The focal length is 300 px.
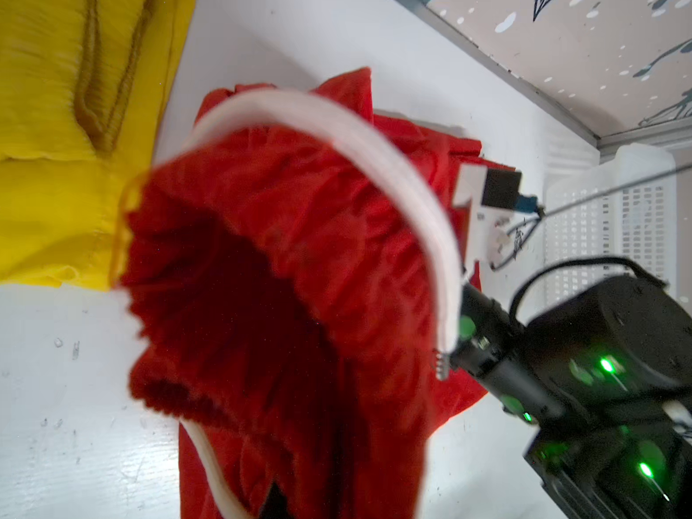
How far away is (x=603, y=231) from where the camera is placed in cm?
45.4

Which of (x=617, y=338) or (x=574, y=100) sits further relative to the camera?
(x=574, y=100)

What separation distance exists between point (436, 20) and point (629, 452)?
17.96 inches

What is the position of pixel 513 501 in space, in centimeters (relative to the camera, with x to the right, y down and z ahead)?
(26.7, 36.6, 51.4)

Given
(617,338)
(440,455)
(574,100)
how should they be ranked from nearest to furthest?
(617,338) → (440,455) → (574,100)

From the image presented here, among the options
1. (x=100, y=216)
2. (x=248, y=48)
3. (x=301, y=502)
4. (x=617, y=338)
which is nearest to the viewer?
(x=301, y=502)

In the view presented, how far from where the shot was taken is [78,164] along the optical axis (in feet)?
0.563

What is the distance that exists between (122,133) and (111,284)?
9.6 centimetres

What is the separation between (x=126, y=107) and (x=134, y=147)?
0.026 m

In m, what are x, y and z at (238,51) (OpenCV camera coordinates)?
(-0.092, -0.165, 0.241)

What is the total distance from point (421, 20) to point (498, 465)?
1.953ft

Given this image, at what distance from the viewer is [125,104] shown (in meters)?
0.187

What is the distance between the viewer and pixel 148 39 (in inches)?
7.74

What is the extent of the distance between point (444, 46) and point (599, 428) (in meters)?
0.399

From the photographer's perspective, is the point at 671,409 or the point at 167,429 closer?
the point at 671,409

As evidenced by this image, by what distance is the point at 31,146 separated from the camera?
0.151 metres

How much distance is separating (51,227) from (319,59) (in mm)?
255

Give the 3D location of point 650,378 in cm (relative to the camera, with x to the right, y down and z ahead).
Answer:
(14.7, 5.4, 15.9)

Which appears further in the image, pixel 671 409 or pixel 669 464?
pixel 669 464

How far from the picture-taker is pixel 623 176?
0.435 meters

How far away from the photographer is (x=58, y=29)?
151mm

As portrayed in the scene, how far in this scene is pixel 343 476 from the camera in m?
0.069

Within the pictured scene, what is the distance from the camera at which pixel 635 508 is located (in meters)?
0.191
